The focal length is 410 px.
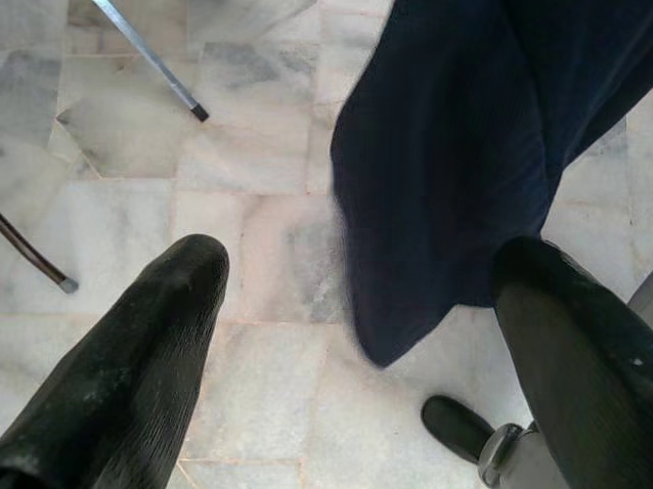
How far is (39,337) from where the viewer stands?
0.769 metres

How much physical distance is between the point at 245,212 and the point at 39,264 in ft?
1.252

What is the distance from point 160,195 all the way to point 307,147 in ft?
1.019

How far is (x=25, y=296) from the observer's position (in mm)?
796

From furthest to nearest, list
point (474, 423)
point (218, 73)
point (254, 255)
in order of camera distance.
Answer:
point (218, 73)
point (254, 255)
point (474, 423)

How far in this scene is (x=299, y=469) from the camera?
2.146 ft

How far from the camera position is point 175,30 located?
3.026ft

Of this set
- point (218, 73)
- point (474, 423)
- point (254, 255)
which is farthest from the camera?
point (218, 73)

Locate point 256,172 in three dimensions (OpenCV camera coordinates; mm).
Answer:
(-139, -142, 809)

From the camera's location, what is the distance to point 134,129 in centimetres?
86.8

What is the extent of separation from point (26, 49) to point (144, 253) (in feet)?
2.026

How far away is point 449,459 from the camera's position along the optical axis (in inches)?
24.97

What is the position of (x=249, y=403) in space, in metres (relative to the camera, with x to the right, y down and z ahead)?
(-0.131, 0.270, 0.690)

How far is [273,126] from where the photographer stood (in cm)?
83.3

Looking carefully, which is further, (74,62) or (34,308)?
(74,62)

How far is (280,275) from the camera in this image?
744 mm

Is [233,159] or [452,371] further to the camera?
[233,159]

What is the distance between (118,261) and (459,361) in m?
0.655

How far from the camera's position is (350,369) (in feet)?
2.254

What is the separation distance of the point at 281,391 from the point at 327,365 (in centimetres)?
8.7

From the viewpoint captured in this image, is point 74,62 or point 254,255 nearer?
point 254,255

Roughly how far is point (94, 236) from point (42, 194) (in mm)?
168

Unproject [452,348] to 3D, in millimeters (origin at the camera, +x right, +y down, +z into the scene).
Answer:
(209, 173, 677)
